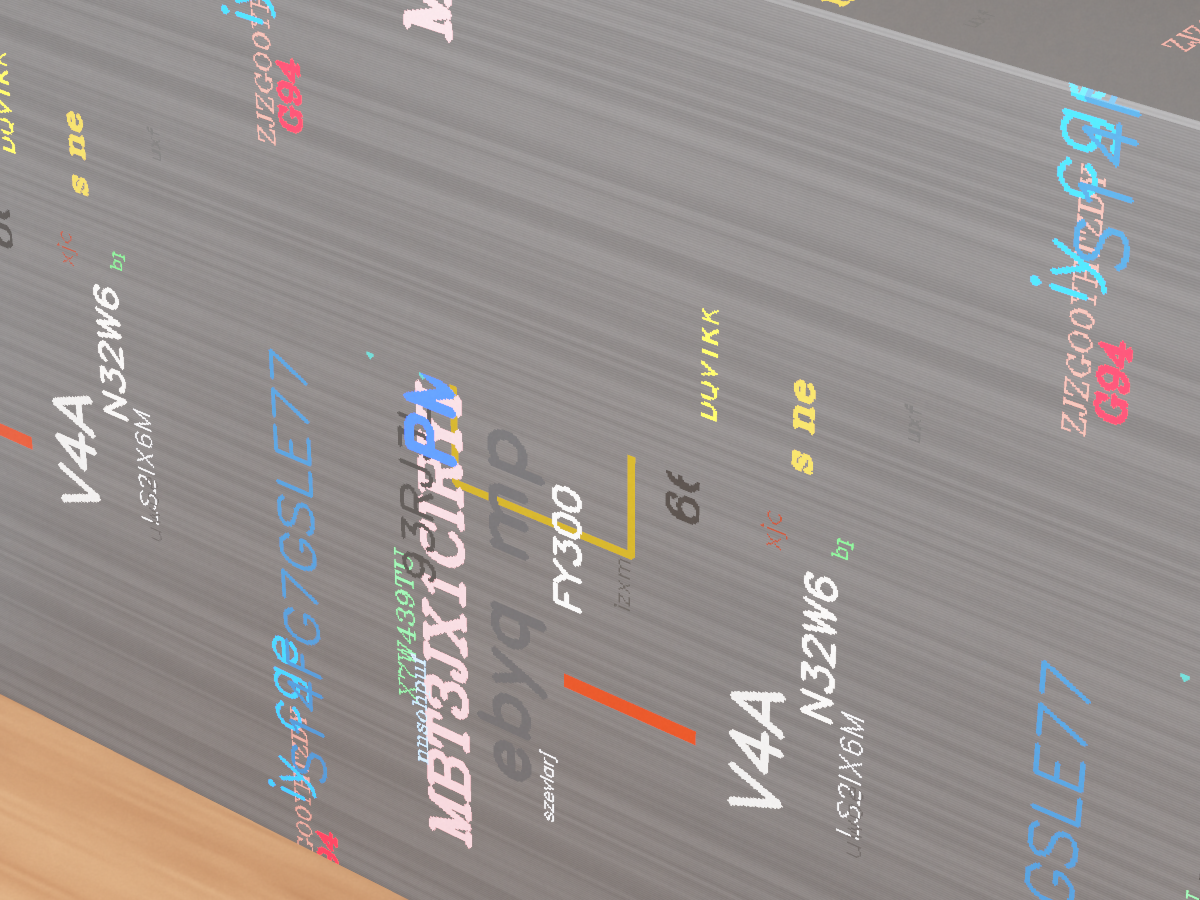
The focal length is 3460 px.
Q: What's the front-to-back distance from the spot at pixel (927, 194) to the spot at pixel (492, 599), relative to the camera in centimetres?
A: 9.2 cm
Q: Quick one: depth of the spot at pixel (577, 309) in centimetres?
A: 52.4 cm
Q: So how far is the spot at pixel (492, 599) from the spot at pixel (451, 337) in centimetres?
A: 4.7 cm
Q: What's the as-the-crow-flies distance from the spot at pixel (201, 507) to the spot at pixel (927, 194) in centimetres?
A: 17.9 cm
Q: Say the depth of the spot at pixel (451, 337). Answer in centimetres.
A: 54.5 cm
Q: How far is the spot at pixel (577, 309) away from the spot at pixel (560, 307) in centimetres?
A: 0.3 cm
